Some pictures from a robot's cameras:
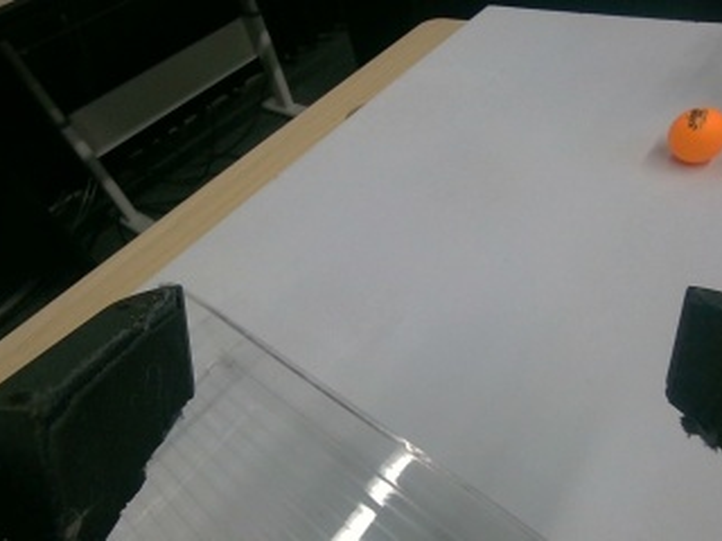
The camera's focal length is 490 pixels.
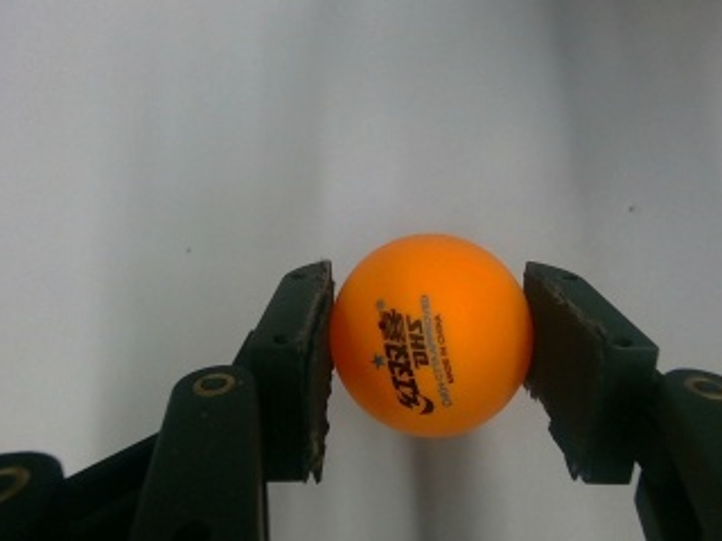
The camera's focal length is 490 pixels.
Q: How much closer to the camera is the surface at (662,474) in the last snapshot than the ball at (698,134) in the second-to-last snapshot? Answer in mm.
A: 278 millimeters.
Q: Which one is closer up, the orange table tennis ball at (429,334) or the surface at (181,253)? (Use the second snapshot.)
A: The orange table tennis ball at (429,334).
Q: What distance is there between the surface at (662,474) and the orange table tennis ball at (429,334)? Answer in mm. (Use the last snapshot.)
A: 36 millimeters.
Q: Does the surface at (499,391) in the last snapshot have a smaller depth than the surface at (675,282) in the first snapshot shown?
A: Yes.
